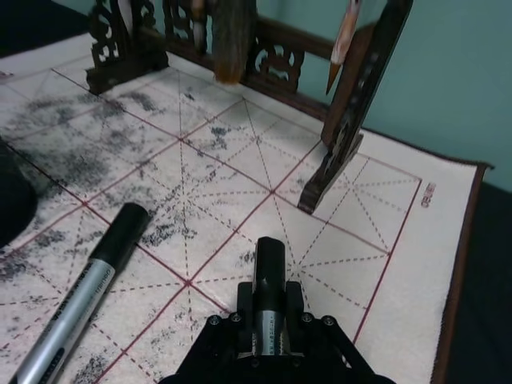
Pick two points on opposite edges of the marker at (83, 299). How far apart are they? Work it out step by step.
Real span ≈ 1.6 cm
Endpoints: (70, 291), (95, 307)
Span in pixels = √((95 − 70)² + (307 − 291)²) = 30 px
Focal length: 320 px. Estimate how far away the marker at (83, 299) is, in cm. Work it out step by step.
Depth = focal length × real span ÷ span in pixels = 320 × 1.6 ÷ 30 = 17.1 cm
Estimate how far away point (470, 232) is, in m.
0.240
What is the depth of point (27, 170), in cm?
24.0
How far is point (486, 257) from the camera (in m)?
0.226
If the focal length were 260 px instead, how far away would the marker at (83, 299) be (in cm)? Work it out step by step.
Depth = focal length × real span ÷ span in pixels = 260 × 1.6 ÷ 30 = 13.9 cm
